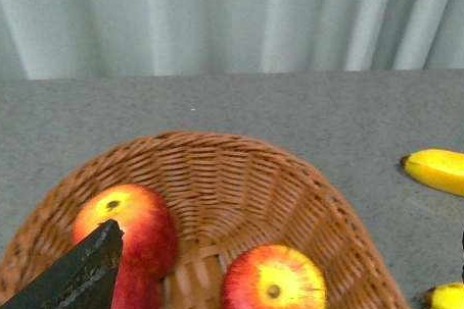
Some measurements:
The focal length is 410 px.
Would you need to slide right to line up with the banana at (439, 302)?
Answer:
Yes
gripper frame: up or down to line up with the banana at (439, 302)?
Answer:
Down
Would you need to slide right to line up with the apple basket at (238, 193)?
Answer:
No
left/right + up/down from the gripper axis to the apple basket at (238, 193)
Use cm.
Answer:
Left by 1.7 cm, down by 14.4 cm
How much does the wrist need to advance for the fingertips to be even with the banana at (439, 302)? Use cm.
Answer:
Approx. 11.3 cm
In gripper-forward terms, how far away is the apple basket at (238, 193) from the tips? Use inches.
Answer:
Approx. 8.0 in
